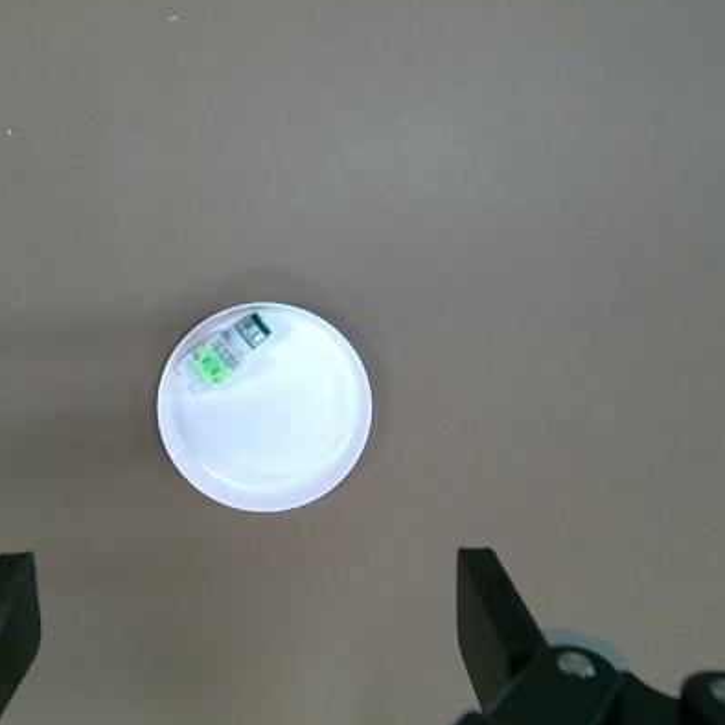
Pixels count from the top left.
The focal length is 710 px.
**Question:** Not the length, the width: how wide is the pink plate at (291, 433)? Give it in inches. Roughly is fine.
**Answer:** roughly 7 inches

